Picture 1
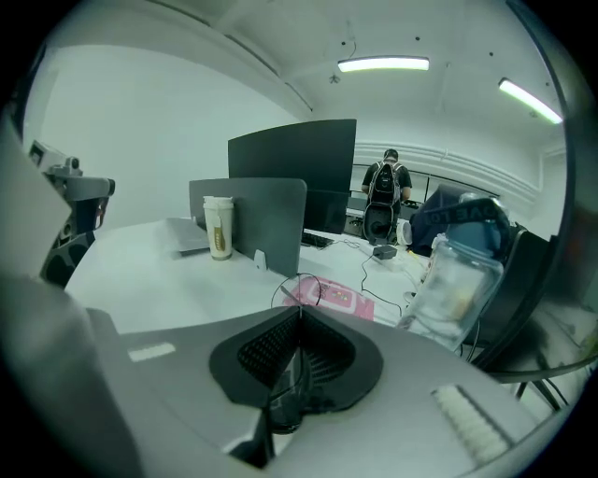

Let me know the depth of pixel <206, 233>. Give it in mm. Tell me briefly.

It's about 532 mm away.

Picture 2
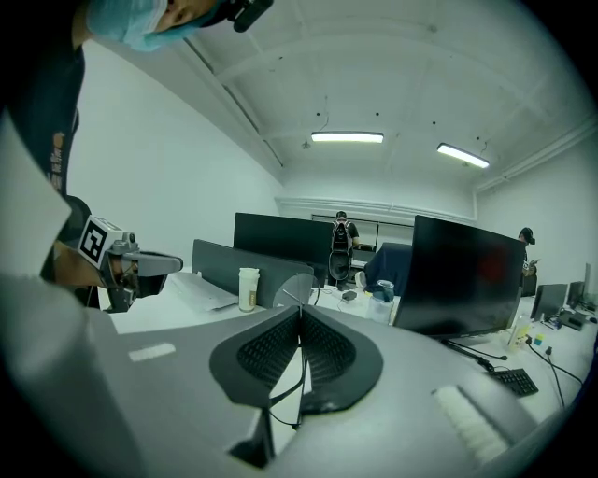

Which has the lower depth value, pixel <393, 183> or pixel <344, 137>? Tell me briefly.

It looks like pixel <344, 137> is nearer.

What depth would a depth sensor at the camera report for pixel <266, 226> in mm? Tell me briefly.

It's 804 mm away.

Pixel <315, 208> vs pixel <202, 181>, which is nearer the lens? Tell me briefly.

The closer one is pixel <202, 181>.

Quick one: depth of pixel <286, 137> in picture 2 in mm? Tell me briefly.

It's roughly 3074 mm from the lens.

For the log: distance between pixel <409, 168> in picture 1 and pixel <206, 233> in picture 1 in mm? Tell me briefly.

Straight line: 3798 mm.

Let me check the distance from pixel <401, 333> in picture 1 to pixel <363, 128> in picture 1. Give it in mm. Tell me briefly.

Roughly 3625 mm in a straight line.

